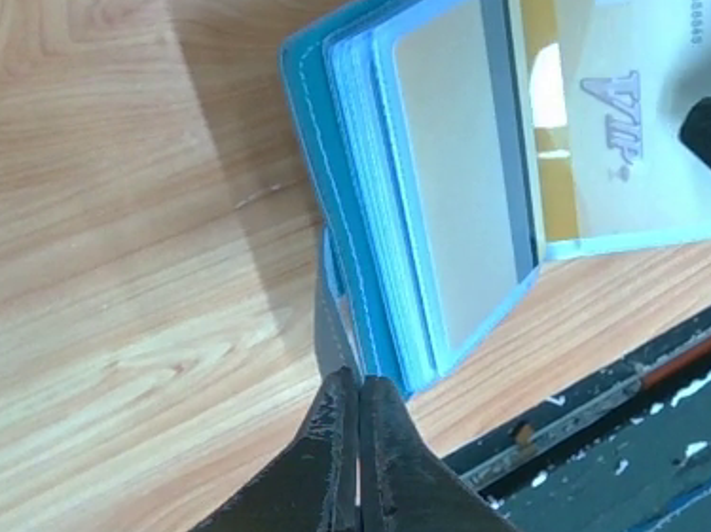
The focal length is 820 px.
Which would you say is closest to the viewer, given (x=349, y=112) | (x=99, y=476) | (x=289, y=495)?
(x=289, y=495)

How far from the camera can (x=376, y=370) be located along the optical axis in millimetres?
207

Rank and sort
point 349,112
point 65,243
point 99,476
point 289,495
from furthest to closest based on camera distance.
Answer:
point 99,476 > point 65,243 > point 349,112 > point 289,495

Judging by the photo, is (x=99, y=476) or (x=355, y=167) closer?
(x=355, y=167)

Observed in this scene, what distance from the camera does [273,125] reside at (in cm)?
20.9

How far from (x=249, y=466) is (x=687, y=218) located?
149 millimetres

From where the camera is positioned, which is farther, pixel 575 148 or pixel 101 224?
pixel 575 148

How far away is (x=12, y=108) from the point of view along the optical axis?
18.1 cm

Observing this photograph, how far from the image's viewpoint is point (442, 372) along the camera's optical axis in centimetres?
21.6

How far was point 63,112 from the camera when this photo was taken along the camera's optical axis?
18.5 cm

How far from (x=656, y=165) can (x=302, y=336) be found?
112mm

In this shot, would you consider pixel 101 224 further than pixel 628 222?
No

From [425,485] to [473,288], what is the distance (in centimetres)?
12.9

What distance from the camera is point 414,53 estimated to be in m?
0.183

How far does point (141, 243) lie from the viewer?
20.5cm

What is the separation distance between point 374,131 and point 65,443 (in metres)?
0.117

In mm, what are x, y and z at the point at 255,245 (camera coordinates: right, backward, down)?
(-27, -219, -5)

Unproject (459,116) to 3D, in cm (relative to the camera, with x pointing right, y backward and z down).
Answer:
(2.6, -20.1, -3.6)

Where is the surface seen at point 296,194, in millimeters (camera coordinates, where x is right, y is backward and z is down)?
(-15, -219, -19)

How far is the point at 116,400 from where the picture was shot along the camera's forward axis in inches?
8.58

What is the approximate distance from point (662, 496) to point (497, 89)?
0.226m

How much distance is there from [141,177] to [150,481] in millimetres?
90

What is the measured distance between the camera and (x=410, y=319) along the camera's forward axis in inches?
7.97
